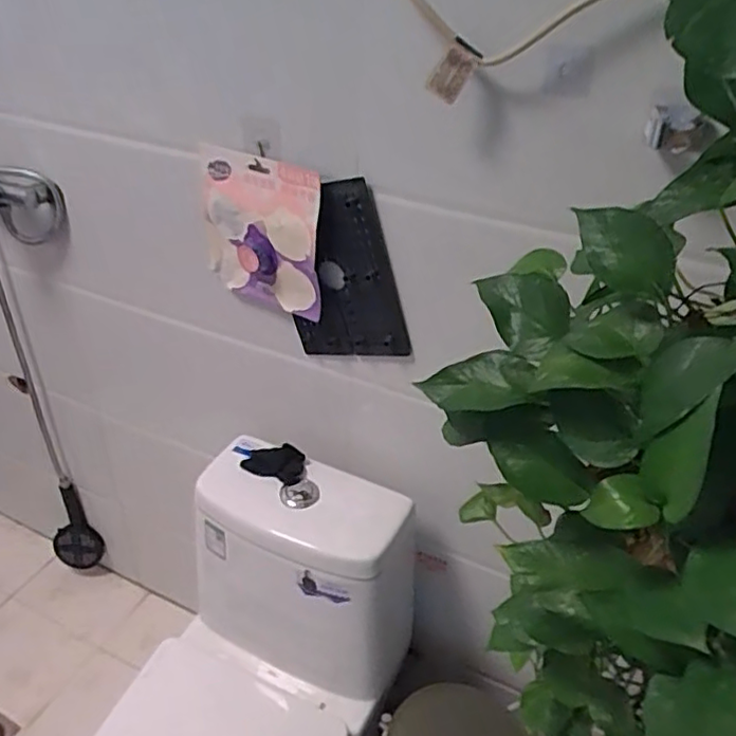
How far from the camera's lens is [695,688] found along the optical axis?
1.182 feet

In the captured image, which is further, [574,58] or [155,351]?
[155,351]

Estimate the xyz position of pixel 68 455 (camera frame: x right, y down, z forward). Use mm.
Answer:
(-731, 213, 1598)

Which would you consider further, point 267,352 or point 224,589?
point 224,589

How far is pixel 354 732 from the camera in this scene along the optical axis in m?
1.06

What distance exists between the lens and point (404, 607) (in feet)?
3.92

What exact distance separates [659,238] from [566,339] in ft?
0.28

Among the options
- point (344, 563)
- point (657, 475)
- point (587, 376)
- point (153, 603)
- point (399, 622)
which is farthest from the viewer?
point (153, 603)

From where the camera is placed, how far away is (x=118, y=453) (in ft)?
4.96

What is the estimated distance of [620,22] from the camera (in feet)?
2.10

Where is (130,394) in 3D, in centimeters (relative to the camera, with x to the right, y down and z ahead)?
(-49.1, 5.6, 135.4)

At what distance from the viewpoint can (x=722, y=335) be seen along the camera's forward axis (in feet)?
1.21

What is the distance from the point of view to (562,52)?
0.67 meters

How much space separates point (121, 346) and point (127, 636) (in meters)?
0.83

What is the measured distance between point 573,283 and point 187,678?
940 mm

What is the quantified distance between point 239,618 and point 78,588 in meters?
0.82

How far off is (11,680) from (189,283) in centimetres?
114.5

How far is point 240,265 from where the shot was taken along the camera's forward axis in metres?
0.99

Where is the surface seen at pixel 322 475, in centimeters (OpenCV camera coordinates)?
(-7.6, 17.7, 108.1)

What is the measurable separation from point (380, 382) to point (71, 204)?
2.110ft

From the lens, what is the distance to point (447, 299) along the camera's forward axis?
0.88 metres

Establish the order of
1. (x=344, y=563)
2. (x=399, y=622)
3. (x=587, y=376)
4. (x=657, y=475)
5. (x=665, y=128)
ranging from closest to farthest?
(x=657, y=475), (x=587, y=376), (x=665, y=128), (x=344, y=563), (x=399, y=622)

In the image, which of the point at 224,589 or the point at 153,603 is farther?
the point at 153,603
